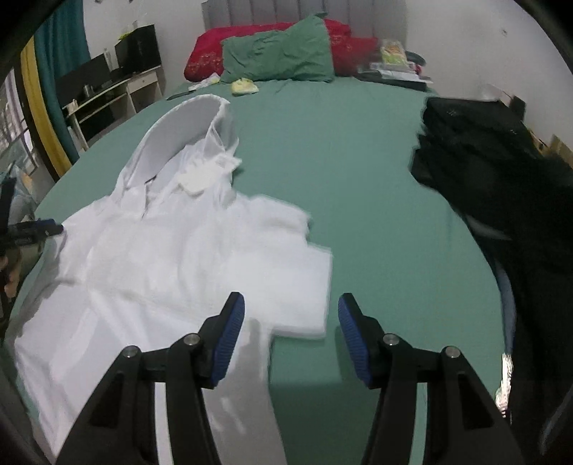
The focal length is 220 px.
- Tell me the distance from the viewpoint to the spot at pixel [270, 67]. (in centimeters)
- ~73.4 cm
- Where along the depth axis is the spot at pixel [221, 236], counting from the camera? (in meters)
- ~0.209 m
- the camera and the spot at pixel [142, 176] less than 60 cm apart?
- Yes
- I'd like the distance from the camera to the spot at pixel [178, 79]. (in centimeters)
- ~140.8 cm
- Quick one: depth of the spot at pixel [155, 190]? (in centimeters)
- ~29.0 cm
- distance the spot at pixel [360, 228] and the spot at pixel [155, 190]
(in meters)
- ~0.297 m
